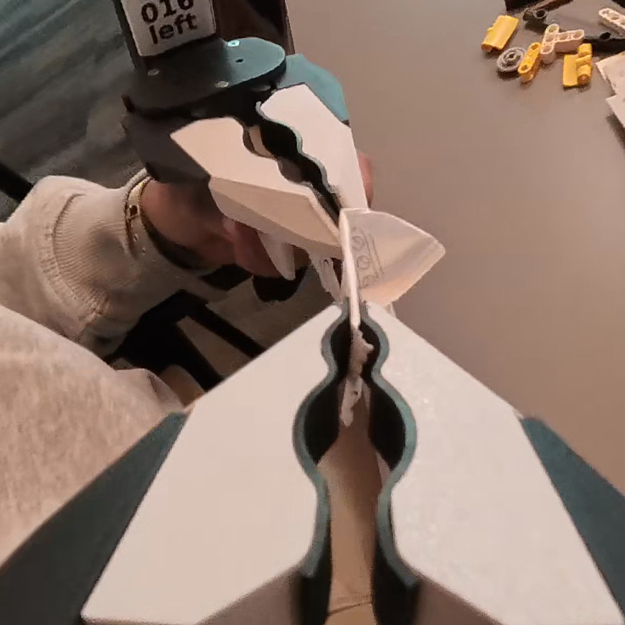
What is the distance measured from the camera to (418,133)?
38.1cm

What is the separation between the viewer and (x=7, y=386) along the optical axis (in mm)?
261

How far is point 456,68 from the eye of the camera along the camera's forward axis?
392 millimetres

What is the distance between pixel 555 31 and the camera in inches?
13.86

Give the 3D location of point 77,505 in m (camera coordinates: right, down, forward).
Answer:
(-0.031, 0.027, 0.079)

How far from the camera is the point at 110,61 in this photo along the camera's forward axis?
2.45 metres

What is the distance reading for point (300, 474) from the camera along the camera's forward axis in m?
0.08

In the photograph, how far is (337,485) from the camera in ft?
0.97

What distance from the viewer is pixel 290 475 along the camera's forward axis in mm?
82

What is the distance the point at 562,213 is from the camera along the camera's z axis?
30.0 cm
